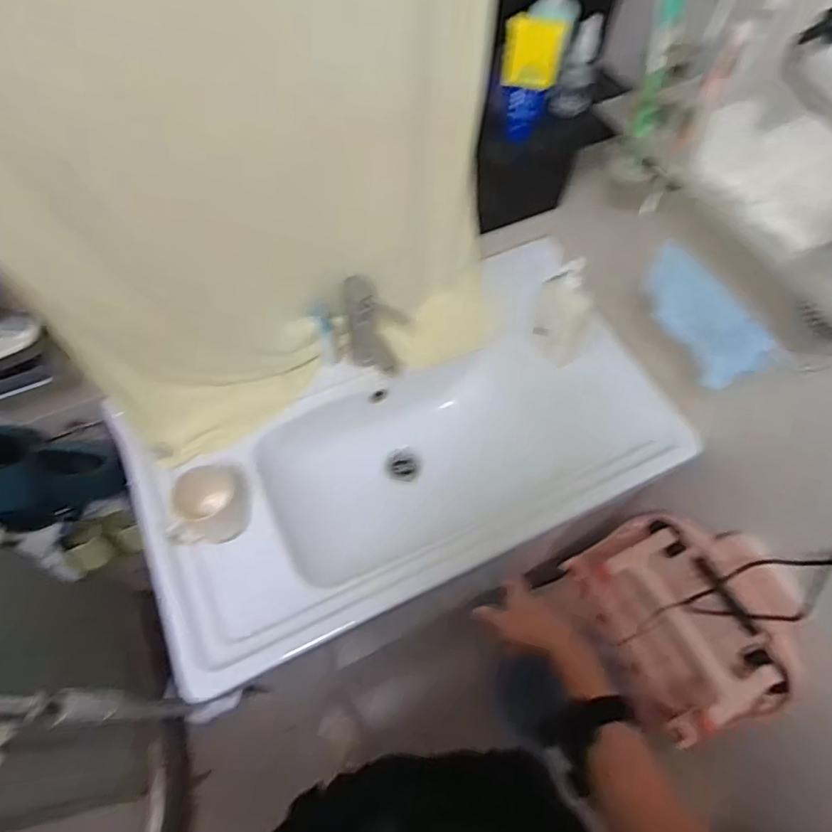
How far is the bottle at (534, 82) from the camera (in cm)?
62.1
